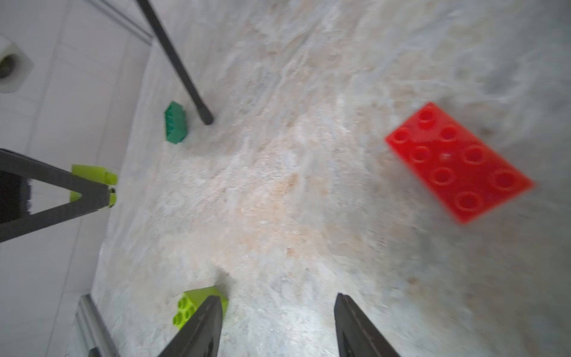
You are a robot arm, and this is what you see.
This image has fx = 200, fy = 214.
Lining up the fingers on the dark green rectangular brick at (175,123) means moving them 17.1 centimetres left and 3.1 centimetres up.
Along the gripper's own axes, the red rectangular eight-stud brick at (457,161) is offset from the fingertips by 9.9 centimetres right, 5.2 centimetres up and 4.3 centimetres forward.
